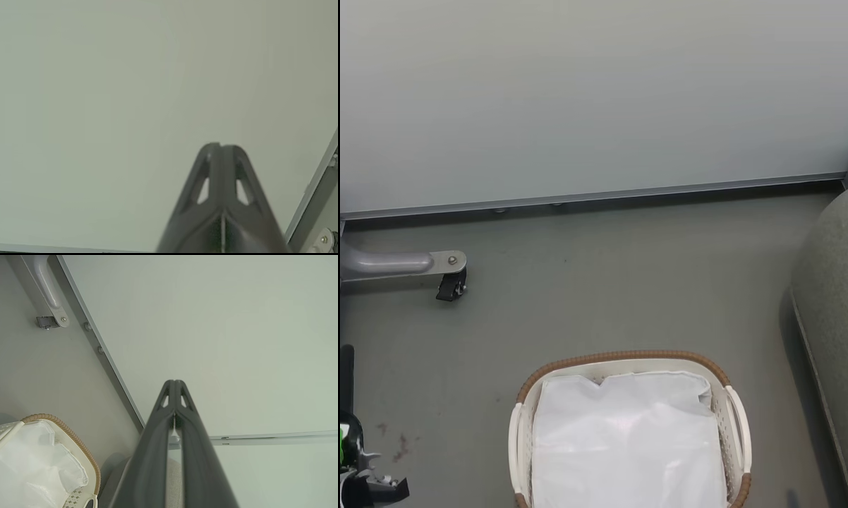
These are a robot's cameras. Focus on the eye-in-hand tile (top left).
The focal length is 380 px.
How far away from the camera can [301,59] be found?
2.164 ft

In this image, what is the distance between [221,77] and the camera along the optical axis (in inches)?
26.64

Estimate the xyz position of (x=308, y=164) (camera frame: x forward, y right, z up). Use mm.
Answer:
(794, 303, -84)

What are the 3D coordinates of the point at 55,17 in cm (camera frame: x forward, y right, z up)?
(61.0, -17.6, 16.9)

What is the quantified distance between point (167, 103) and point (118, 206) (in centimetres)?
27.4

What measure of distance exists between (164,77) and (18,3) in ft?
0.834

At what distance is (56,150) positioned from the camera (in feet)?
2.452

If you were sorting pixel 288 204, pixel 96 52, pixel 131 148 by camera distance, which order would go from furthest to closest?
pixel 288 204 → pixel 131 148 → pixel 96 52

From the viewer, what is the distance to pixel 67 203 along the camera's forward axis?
82.4 cm

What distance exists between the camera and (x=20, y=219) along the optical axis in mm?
833

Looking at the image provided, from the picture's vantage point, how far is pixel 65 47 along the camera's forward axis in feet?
2.089

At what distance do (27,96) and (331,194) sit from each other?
686 mm

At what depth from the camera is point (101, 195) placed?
2.688ft

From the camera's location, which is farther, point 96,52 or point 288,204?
point 288,204

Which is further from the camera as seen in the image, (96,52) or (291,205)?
(291,205)

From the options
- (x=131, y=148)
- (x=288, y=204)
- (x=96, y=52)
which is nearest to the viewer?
(x=96, y=52)

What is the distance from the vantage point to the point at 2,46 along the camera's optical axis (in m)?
0.628

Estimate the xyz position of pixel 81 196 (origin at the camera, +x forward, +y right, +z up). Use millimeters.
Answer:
(816, -180, -147)

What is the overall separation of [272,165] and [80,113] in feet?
1.322

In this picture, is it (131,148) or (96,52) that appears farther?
(131,148)

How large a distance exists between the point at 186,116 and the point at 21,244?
477 millimetres

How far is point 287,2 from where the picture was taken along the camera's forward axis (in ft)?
1.984

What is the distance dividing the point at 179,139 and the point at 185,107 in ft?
0.244
